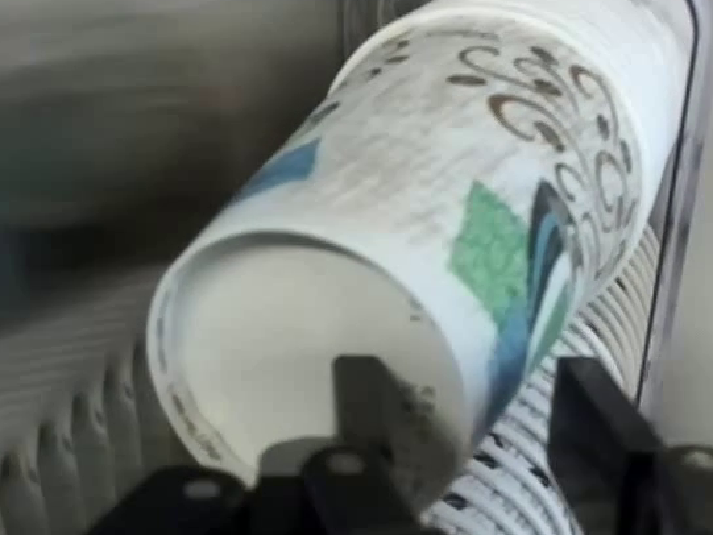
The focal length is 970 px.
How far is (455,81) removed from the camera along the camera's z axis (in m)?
0.21

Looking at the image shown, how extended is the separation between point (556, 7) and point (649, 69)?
3.2 centimetres

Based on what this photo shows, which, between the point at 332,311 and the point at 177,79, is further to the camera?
the point at 177,79

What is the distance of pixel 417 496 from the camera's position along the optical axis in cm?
17.0

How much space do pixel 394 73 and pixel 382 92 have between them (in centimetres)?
1.1

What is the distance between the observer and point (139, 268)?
26.6 centimetres

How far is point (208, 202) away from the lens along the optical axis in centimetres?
28.7

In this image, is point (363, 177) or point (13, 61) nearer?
point (363, 177)

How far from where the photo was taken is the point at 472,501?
248 mm

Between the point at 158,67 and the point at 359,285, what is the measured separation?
0.13 metres

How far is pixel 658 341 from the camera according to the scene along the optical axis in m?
0.36

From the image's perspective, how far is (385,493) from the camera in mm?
119

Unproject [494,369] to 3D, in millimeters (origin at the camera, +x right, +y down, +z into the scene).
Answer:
(23, 18, 167)

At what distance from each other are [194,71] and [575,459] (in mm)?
168

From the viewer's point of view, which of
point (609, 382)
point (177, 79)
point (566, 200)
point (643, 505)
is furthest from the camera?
point (177, 79)

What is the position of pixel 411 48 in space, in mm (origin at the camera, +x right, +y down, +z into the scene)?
(12, -51, 229)

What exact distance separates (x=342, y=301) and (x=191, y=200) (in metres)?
0.13

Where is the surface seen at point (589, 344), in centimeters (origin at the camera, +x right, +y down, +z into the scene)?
(7.3, 2.5, 31.2)

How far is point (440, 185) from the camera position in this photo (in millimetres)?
176

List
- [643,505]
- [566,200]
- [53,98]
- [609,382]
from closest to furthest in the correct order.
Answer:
[643,505] < [609,382] < [566,200] < [53,98]

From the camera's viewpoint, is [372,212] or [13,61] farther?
[13,61]

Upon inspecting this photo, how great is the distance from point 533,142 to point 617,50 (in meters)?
0.07

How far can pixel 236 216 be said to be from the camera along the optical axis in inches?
6.70
